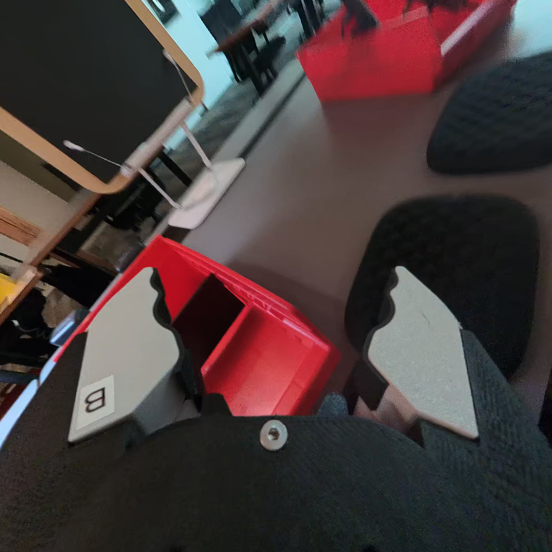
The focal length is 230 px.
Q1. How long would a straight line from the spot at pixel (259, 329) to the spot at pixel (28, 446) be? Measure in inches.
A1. 9.2 in

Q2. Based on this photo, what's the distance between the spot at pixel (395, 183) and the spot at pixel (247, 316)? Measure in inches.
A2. 10.0 in

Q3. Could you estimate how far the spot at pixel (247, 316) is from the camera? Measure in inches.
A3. 11.6 in

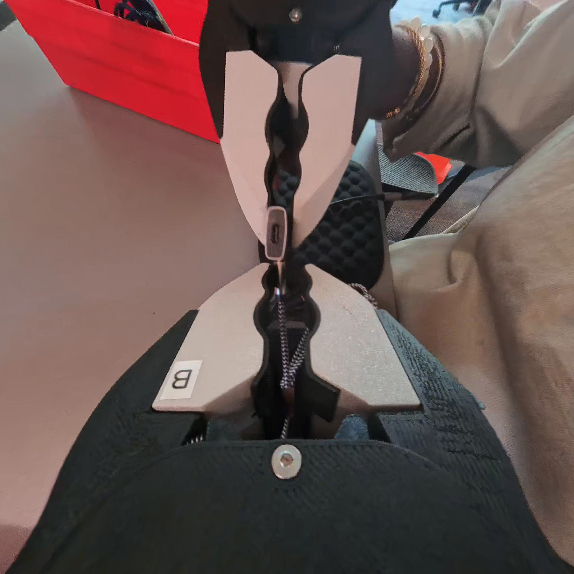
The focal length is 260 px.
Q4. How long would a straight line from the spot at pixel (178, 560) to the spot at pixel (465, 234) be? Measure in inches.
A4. 10.9 in

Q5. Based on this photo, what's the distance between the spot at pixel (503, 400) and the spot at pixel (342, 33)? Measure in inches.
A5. 9.7 in

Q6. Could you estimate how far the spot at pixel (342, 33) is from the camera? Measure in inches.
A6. 4.7 in

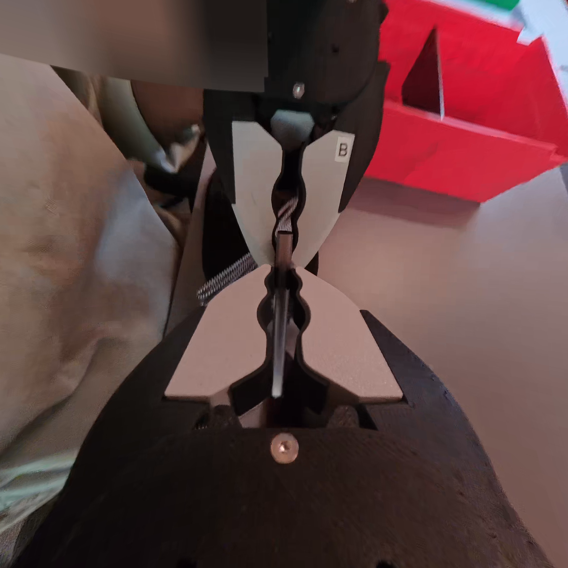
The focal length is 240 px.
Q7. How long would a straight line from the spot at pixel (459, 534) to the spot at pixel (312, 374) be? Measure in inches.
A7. 1.6 in

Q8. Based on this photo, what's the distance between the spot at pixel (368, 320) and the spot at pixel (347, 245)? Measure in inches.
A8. 8.6 in

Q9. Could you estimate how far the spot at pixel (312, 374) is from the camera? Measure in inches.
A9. 2.8 in

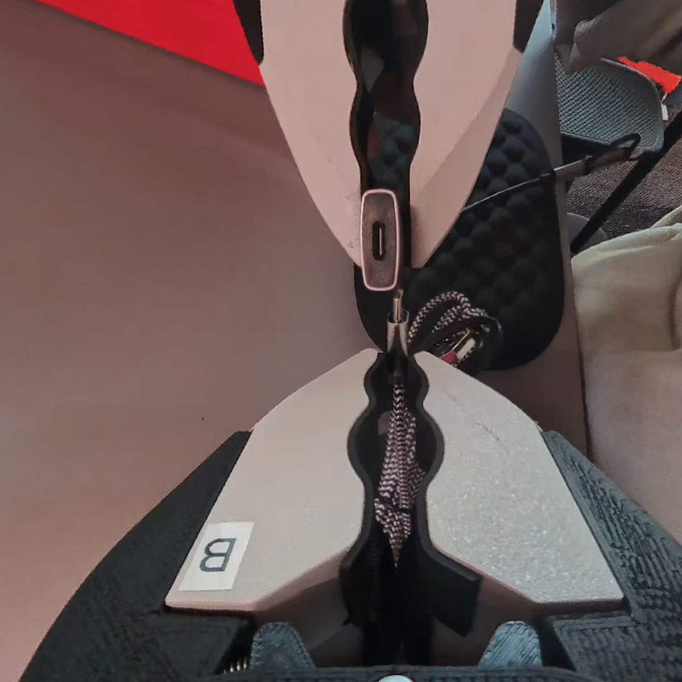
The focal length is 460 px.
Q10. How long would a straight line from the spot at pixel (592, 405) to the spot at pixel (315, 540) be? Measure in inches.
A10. 9.3 in

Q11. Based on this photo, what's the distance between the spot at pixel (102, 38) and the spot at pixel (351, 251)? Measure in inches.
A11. 12.7 in

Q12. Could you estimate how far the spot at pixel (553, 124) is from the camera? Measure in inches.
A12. 13.0 in

